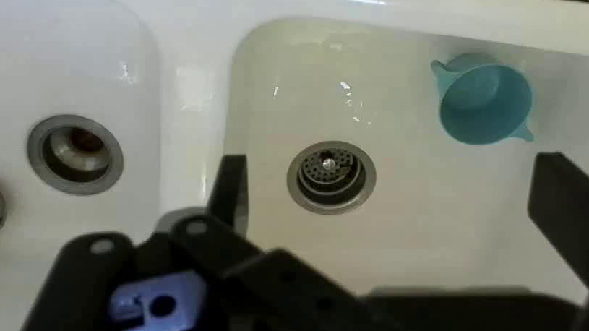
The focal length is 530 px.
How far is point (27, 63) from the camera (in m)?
0.601
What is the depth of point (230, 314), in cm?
9.7
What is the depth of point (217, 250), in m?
0.108
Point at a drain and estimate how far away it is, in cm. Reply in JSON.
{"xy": [333, 172], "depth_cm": 66.8}
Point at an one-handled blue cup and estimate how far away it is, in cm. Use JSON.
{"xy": [483, 89], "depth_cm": 60.5}
